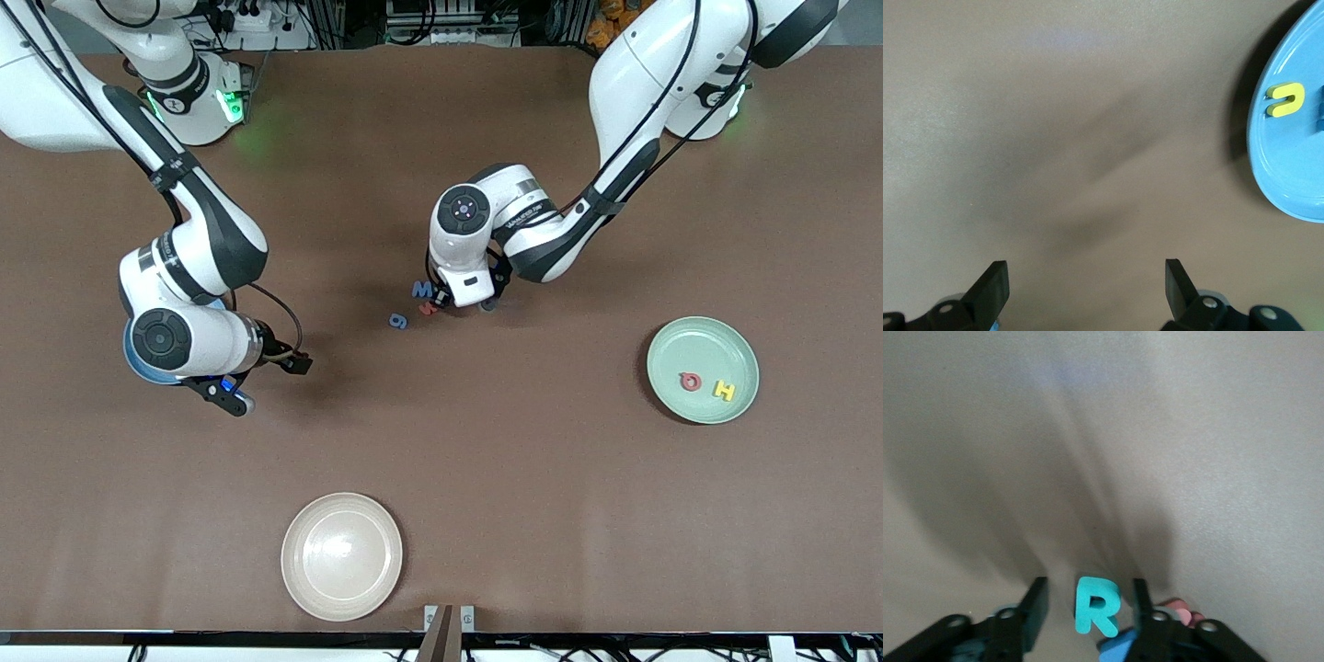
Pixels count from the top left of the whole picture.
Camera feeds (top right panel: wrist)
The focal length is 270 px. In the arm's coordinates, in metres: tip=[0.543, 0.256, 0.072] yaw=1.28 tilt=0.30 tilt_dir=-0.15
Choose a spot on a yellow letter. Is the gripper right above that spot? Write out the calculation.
Yellow letter: pixel (1298, 94)
Spot straight below the gripper: (1087, 199)
Error right in the picture ≈ 0.160 m
Error up in the picture ≈ 0.089 m
Picture right, in the arm's axes = (cos(yaw), sin(yaw)) = (cos(1.28), sin(1.28)) = (0.287, 0.958)
Picture up, in the arm's axes = (-sin(yaw), cos(yaw)) = (-0.958, 0.287)
Move = error right × picture right + error up × picture up = 0.160 × (0.287, 0.958) + 0.089 × (-0.958, 0.287) = (-0.039, 0.179) m
New position = tip + move = (0.543, 0.256) + (-0.039, 0.179) = (0.504, 0.435) m
Distance to move = √((-0.039)² + 0.179²) = 0.183 m
Lined up (within 0.02 m)? 0.183 ≥ 0.02, so no
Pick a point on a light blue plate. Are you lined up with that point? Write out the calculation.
Light blue plate: pixel (1297, 172)
Spot straight below the gripper: (1087, 199)
Error right in the picture ≈ 0.184 m
Error up in the picture ≈ 0.021 m
Picture right, in the arm's axes = (cos(yaw), sin(yaw)) = (cos(1.28), sin(1.28)) = (0.287, 0.958)
Picture up, in the arm's axes = (-sin(yaw), cos(yaw)) = (-0.958, 0.287)
Move = error right × picture right + error up × picture up = 0.184 × (0.287, 0.958) + 0.021 × (-0.958, 0.287) = (0.033, 0.182) m
New position = tip + move = (0.543, 0.256) + (0.033, 0.182) = (0.576, 0.438) m
Distance to move = √(0.033² + 0.182²) = 0.185 m
Lined up (within 0.02 m)? 0.185 ≥ 0.02, so no
